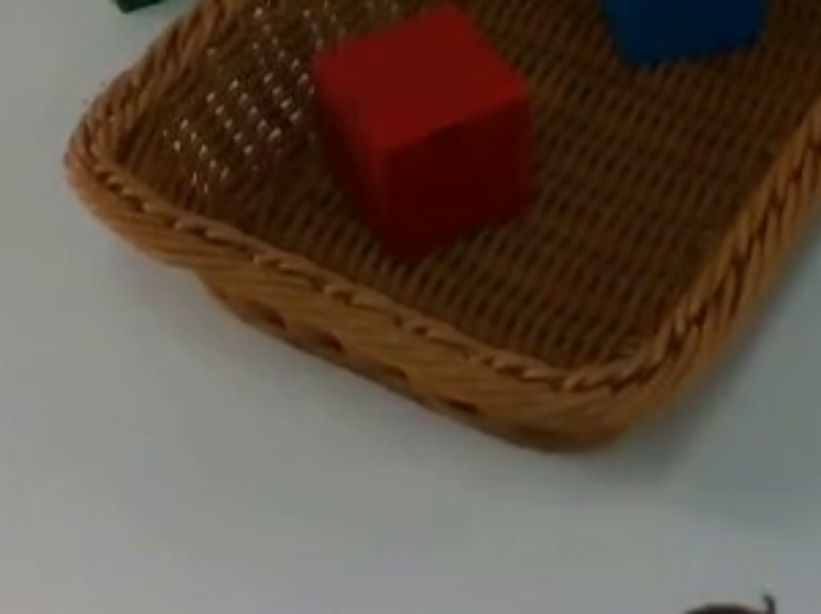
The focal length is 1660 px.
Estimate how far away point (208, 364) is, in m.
0.495
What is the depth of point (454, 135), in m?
0.479
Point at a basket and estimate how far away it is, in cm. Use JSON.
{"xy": [415, 358], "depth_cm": 42.4}
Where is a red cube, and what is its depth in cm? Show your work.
Position in the image: (426, 124)
Opposite edges: (387, 28), (471, 230)
Span in the image = √((471 - 387)² + (230 - 28)²) = 219 px
Real span ≈ 6.6 cm
Distance from the camera = focal length · real span / span in the image = 1660 · 6.6 / 219 = 50.0 cm
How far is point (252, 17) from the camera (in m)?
0.512
